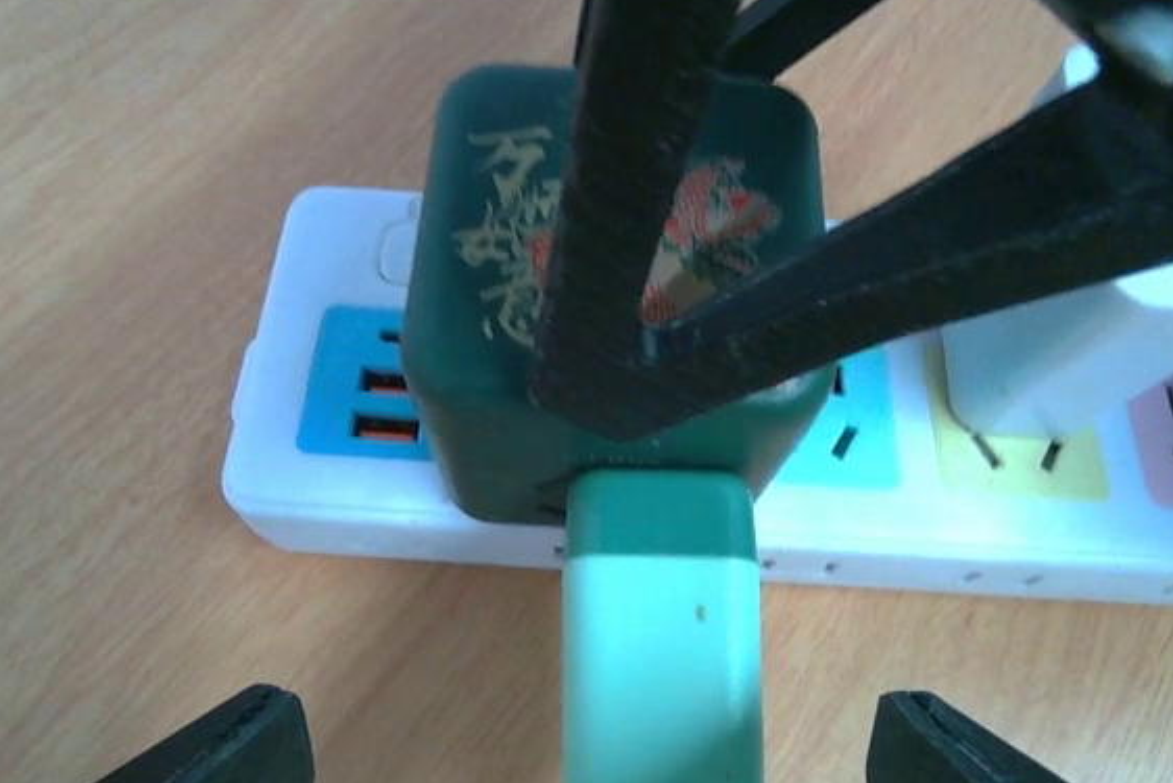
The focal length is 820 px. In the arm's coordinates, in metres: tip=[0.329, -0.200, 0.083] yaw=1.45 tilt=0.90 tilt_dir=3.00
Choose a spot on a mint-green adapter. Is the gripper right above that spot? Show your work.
Mint-green adapter: at (666, 665)
Spot straight below the gripper: (589, 743)
Gap right in the picture ≈ 0.009 m
Gap up in the picture ≈ 0.009 m
Picture right, in the arm's axes = (cos(yaw), sin(yaw)) = (cos(1.45), sin(1.45)) = (0.121, 0.993)
Picture up, in the arm's axes = (-sin(yaw), cos(yaw)) = (-0.993, 0.121)
Move = gap right × picture right + gap up × picture up = 0.009 × (0.121, 0.993) + 0.009 × (-0.993, 0.121) = (-0.008, 0.010) m
Goal = tip + move = (0.329, -0.200) + (-0.008, 0.010) = (0.321, -0.190) m
Distance to move = √((-0.008)² + 0.010²) = 0.013 m
Lined up (within 0.02 m)? 0.013 < 0.02, so yes
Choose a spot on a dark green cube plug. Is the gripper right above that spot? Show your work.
Dark green cube plug: at (499, 266)
Spot straight below the gripper: (589, 743)
Gap right in the picture ≈ -0.014 m
Gap up in the picture ≈ 0.056 m
Picture right, in the arm's axes = (cos(yaw), sin(yaw)) = (cos(1.45), sin(1.45)) = (0.121, 0.993)
Picture up, in the arm's axes = (-sin(yaw), cos(yaw)) = (-0.993, 0.121)
Move = gap right × picture right + gap up × picture up = -0.014 × (0.121, 0.993) + 0.056 × (-0.993, 0.121) = (-0.057, -0.007) m
Goal = tip + move = (0.329, -0.200) + (-0.057, -0.007) = (0.272, -0.207) m
Distance to move = √((-0.057)² + (-0.007)²) = 0.057 m
Lined up (within 0.02 m)? 0.057 ≥ 0.02, so no
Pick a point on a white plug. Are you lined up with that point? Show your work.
White plug: at (1094, 351)
Spot straight below the gripper: (589, 743)
Gap right in the picture ≈ 0.079 m
Gap up in the picture ≈ 0.061 m
Picture right, in the arm's axes = (cos(yaw), sin(yaw)) = (cos(1.45), sin(1.45)) = (0.121, 0.993)
Picture up, in the arm's axes = (-sin(yaw), cos(yaw)) = (-0.993, 0.121)
Move = gap right × picture right + gap up × picture up = 0.079 × (0.121, 0.993) + 0.061 × (-0.993, 0.121) = (-0.051, 0.086) m
Goal = tip + move = (0.329, -0.200) + (-0.051, 0.086) = (0.278, -0.114) m
Distance to move = √((-0.051)² + 0.086²) = 0.100 m
Lined up (within 0.02 m)? 0.100 ≥ 0.02, so no
